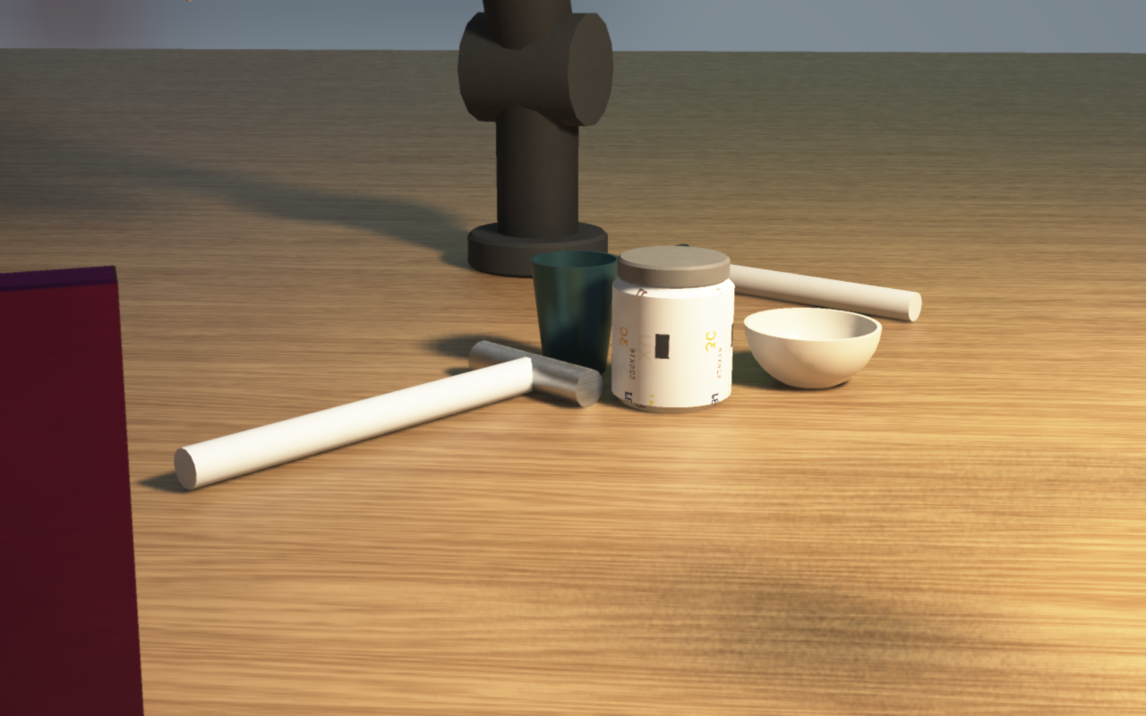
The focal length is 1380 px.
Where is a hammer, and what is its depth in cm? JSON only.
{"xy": [389, 413], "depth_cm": 88.1}
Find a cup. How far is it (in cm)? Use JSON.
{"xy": [575, 305], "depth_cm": 99.9}
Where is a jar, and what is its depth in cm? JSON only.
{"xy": [672, 328], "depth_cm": 91.7}
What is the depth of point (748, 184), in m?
1.960
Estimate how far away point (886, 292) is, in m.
1.190
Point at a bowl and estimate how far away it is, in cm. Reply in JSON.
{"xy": [811, 354], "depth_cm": 96.2}
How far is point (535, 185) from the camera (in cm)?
135.6
